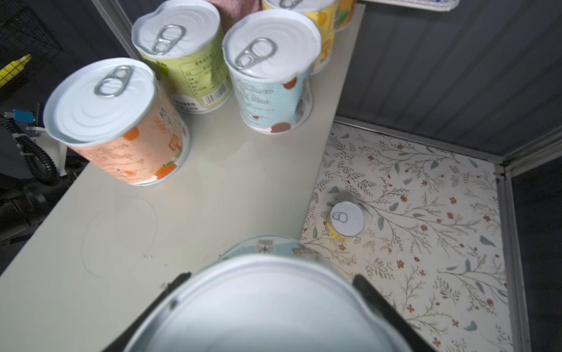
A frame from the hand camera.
The orange can located at (120, 121) is at a depth of 12.6 centimeters.
Between the yellow can located at (347, 218) and the pale blue can located at (265, 307), the one more in the foreground is the pale blue can.
The distance separating the yellow can located at (347, 218) and the surface at (259, 154) is roughly 33.2 centimeters.
The Euclidean distance from the orange can located at (120, 121) to the pale blue can located at (265, 307) measures 14.0 centimeters.
By my estimate, the surface at (265, 59) is 14.5 centimeters from the camera.
The direct distance between the surface at (220, 82) and the surface at (458, 231) works out to 60.2 centimeters.
The distance from the camera to the surface at (112, 189) is 17.3 centimeters.
The real-world distance between the surface at (469, 121) and the surface at (112, 189) is approximately 74.3 centimeters.
